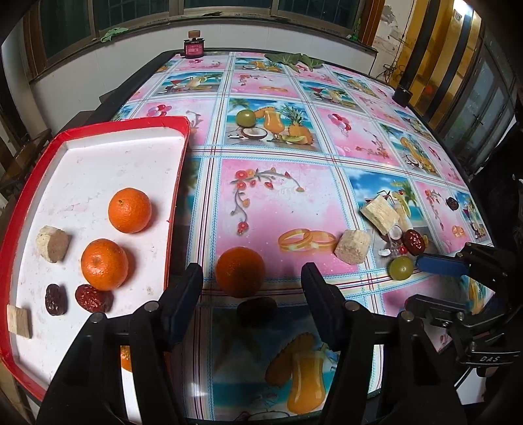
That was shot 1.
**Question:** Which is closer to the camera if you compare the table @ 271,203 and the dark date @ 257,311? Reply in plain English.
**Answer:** Comparing the table @ 271,203 with the dark date @ 257,311, the nearer to the camera is the dark date.

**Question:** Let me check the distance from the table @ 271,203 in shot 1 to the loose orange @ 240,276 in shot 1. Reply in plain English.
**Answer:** In the real scene, the table @ 271,203 in shot 1 and the loose orange @ 240,276 in shot 1 are separated by 8.5 cm, point to point.

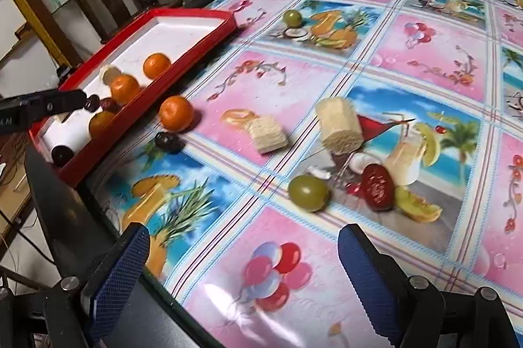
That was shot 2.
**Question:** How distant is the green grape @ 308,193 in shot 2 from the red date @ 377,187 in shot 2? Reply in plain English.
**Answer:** The distance separating the red date @ 377,187 in shot 2 and the green grape @ 308,193 in shot 2 is roughly 4.4 cm.

